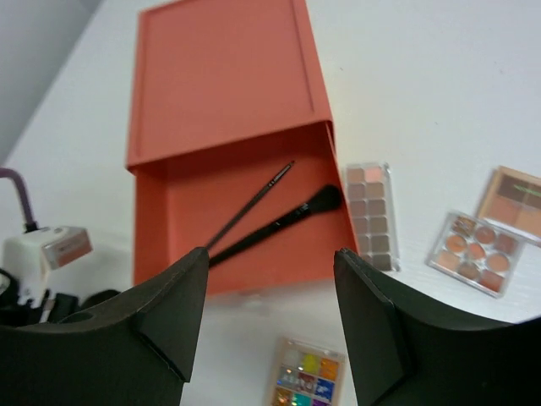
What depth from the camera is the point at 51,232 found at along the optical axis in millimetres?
292

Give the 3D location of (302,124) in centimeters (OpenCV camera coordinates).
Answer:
(2.1, -6.7, 27.0)

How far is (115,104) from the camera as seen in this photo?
21.36 inches

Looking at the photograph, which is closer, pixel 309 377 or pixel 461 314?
pixel 461 314

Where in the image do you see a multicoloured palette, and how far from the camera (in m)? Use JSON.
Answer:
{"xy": [308, 381], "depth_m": 0.328}

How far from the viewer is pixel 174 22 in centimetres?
35.5

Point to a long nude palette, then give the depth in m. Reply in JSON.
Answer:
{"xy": [369, 216], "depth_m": 0.375}

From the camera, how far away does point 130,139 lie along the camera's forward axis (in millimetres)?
305

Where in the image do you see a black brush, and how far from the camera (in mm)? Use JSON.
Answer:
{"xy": [279, 223], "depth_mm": 313}

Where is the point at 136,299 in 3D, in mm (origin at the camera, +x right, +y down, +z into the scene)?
(-37, 25, 88)

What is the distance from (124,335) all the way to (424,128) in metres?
0.41

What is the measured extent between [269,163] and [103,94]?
0.39 meters

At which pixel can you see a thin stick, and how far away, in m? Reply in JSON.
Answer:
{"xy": [249, 207], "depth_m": 0.331}

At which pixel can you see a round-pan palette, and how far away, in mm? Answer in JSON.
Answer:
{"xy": [473, 249], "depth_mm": 337}

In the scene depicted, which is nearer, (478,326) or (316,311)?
(478,326)

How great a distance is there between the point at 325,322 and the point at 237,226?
0.14m

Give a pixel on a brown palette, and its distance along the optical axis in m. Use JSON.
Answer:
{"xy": [516, 199], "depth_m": 0.346}

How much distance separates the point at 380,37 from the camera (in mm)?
468

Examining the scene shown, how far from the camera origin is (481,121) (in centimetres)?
38.8

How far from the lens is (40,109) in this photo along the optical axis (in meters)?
0.58

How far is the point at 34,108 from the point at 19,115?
0.03 metres

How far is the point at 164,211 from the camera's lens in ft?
1.12

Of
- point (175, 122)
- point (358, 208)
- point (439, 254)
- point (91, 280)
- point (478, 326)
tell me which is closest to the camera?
point (478, 326)
